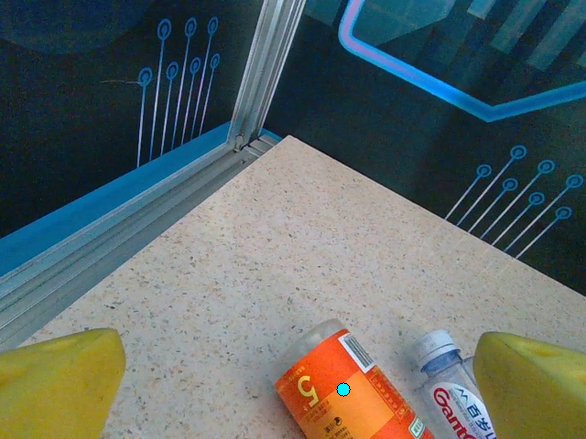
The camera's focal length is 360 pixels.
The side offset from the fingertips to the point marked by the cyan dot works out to 0.024 meters to the right.
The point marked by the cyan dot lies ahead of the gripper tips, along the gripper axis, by 0.058 meters.
